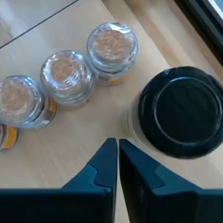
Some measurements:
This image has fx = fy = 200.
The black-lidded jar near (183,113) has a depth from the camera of 9.4cm.
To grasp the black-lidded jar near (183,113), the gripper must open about 4.3cm.
